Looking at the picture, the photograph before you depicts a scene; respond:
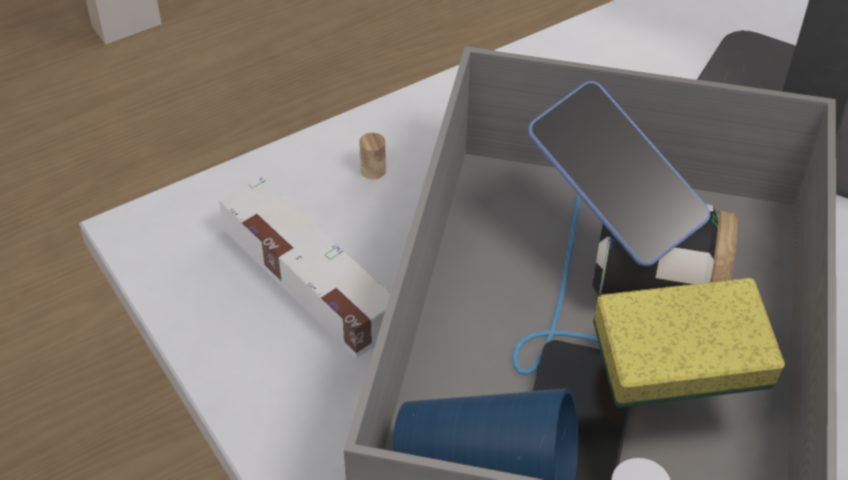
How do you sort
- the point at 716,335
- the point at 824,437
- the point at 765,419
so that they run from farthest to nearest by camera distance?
1. the point at 765,419
2. the point at 716,335
3. the point at 824,437

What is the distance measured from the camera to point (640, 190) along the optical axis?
37.93 inches

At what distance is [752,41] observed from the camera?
1231 mm

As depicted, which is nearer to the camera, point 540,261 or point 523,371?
point 523,371

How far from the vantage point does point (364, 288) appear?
985 millimetres

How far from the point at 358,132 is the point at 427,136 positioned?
0.06 m

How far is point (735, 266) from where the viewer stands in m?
1.05

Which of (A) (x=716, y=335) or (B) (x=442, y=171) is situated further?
(B) (x=442, y=171)

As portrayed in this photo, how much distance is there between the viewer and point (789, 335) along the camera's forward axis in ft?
3.28

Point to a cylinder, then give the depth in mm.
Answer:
[372, 155], 1093 mm

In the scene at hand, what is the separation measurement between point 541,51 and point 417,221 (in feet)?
1.24

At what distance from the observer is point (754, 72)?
120.0 cm

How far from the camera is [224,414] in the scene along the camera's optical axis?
0.95 m

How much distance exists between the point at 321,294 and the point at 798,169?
1.359 feet

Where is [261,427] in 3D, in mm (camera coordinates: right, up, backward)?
(-120, -139, -942)

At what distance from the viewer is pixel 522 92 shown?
1.07m

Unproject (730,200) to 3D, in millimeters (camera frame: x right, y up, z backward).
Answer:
(265, 34, -1098)

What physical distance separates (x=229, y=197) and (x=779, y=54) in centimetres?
54.8

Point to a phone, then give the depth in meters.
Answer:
[619, 173], 0.967 meters
